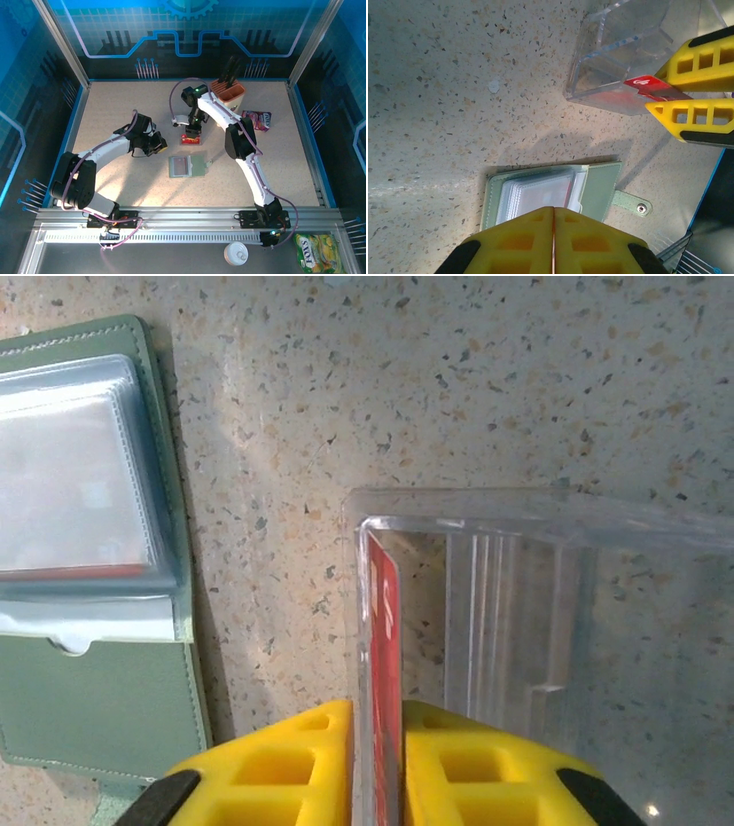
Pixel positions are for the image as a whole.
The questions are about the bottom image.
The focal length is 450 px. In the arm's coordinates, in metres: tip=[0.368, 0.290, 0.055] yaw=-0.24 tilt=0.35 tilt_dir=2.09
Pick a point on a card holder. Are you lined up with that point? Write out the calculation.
Card holder: pixel (92, 562)
Spot straight below the gripper: (409, 643)
Offset right in the image ≈ -0.103 m
Offset up in the image ≈ 0.022 m
Image right, in the arm's axes = (cos(yaw), sin(yaw)) = (cos(-0.24), sin(-0.24)) = (0.971, -0.238)
Image up, in the arm's axes = (-sin(yaw), cos(yaw)) = (0.238, 0.971)
Move = offset right × image right + offset up × image up = -0.103 × (0.971, -0.238) + 0.022 × (0.238, 0.971) = (-0.095, 0.046) m
New position = tip + move = (0.368, 0.290) + (-0.095, 0.046) = (0.273, 0.336) m
Distance to move = √((-0.095)² + 0.046²) = 0.106 m
Lined up (within 0.02 m)? 0.106 ≥ 0.02, so no
